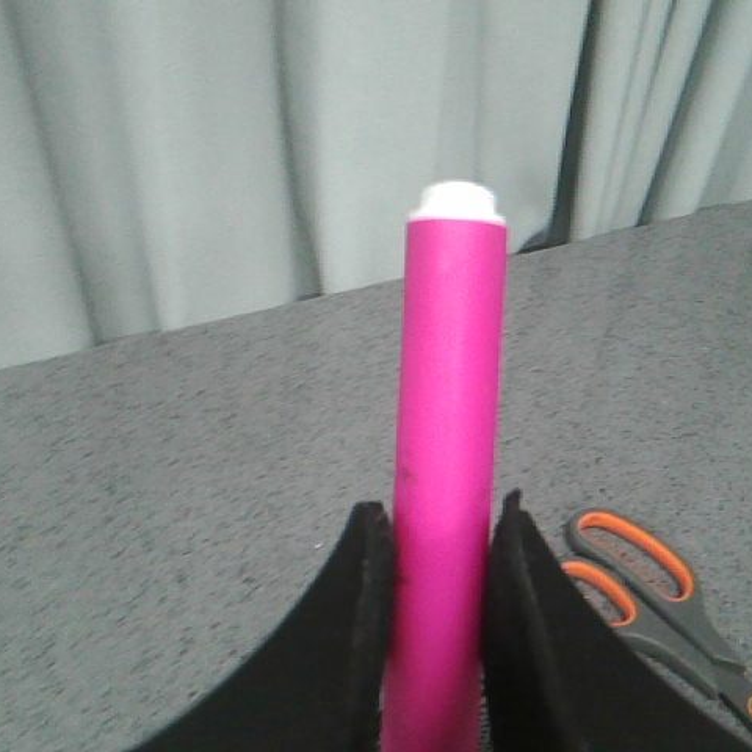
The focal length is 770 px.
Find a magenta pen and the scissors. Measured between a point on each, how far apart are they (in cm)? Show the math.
Magenta pen: at (455, 243), depth ~ 10.0 cm
Scissors: at (671, 630), depth ~ 36.4 cm
Gap in the image plane ~ 18.0 cm
Depth gap = 36.4 - 10.0 = 26.4 cm
Total distance = sqrt(gap in the image plane**2 + depth gap**2) = sqrt(18.0**2 + 26.4**2) = 32.0 cm
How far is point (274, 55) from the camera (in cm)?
45.6
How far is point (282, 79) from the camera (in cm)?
47.9
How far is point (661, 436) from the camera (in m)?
0.483
